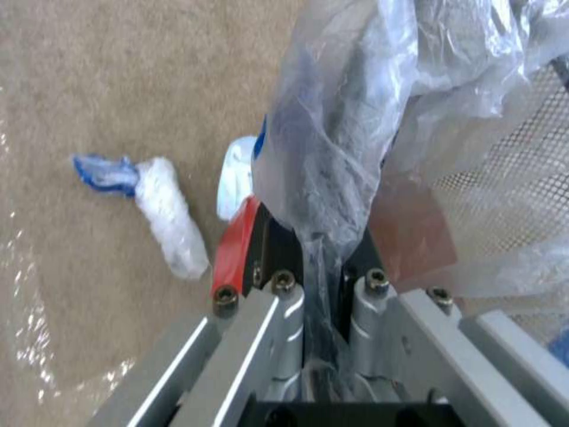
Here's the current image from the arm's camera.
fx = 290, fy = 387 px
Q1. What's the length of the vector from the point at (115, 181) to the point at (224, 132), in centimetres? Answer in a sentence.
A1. Measured point to point, the point at (115, 181) and the point at (224, 132) are 16.4cm apart.

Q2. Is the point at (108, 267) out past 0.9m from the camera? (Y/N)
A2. N

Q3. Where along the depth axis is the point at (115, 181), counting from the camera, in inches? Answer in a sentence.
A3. In this image, the depth of the point at (115, 181) is roughly 14.8in.

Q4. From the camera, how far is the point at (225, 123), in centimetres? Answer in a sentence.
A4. The point at (225, 123) lies at roughly 46.0cm from the camera.

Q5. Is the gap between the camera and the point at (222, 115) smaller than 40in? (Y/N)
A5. Y

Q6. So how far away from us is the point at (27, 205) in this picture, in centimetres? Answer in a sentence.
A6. From the lens, the point at (27, 205) is about 37.1cm away.

